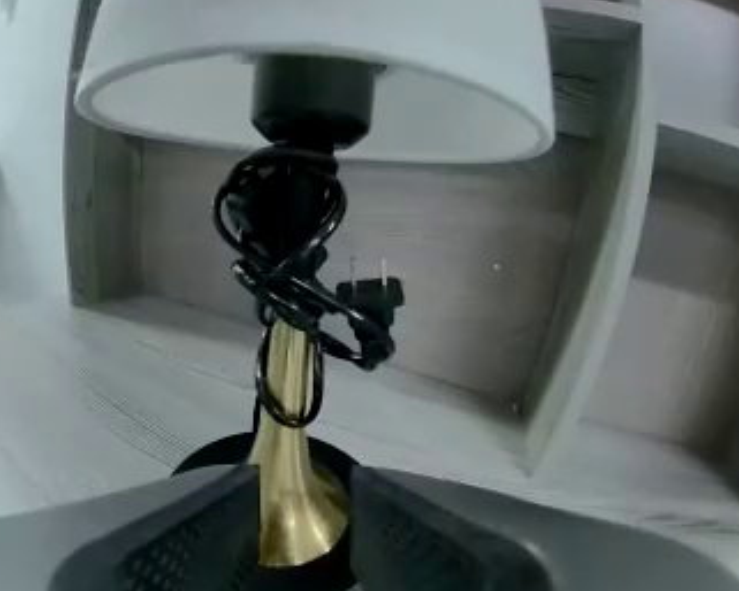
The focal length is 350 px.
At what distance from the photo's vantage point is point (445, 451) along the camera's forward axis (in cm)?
27.1

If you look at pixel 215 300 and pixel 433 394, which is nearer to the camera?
pixel 433 394

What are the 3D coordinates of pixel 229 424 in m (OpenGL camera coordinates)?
(-0.108, -0.103, -0.249)

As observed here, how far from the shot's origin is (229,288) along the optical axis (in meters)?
0.445

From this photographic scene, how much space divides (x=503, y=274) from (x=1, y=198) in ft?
4.669

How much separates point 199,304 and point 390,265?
0.289 metres

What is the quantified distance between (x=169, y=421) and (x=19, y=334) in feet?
0.908

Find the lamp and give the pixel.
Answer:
[291, 60]

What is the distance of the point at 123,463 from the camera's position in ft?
0.597

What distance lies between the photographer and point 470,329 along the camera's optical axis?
0.362m

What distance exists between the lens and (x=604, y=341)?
0.215 m

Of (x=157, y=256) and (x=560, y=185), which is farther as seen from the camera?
(x=157, y=256)

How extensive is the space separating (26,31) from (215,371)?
1.216 m

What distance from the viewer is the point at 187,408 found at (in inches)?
10.01

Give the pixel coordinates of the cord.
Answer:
(291, 247)

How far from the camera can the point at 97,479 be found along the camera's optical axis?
0.162 metres

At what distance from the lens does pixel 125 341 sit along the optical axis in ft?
1.098

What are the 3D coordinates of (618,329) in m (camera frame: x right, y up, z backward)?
(0.244, -0.032, -0.316)
